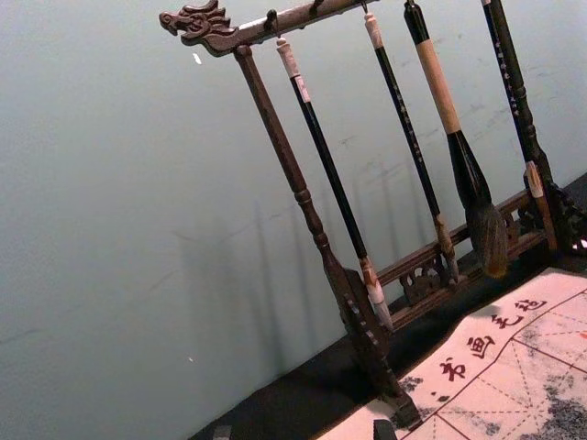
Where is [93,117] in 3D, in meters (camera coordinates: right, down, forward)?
(-0.179, -0.086, 0.319)

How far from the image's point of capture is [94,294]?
0.33m

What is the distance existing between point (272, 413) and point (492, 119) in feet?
1.41

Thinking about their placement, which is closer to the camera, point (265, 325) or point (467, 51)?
point (265, 325)

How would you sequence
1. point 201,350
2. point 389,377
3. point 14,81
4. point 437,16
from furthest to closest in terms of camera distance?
point 437,16 > point 201,350 > point 14,81 > point 389,377

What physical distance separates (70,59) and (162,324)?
0.25 m

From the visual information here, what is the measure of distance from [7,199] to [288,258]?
10.13 inches

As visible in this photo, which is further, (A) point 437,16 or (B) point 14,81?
(A) point 437,16

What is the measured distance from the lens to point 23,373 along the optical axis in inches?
12.32

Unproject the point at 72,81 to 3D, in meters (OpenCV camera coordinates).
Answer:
(-0.193, -0.116, 0.311)

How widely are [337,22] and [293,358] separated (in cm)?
35.9

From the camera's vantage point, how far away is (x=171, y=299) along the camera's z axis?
0.35m

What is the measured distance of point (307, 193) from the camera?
0.25 m

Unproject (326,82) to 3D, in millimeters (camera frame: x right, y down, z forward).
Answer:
(34, -138, 378)

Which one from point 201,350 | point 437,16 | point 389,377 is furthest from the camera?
point 437,16

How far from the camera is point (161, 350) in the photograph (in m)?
0.35

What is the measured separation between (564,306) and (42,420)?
44.5cm

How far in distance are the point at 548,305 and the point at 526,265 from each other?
44 millimetres

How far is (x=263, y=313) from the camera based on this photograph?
37.8 centimetres

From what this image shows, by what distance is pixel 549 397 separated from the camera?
222 mm

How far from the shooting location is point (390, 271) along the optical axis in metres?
0.28

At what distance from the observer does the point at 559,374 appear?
0.758 ft

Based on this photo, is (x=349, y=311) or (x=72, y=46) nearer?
(x=349, y=311)
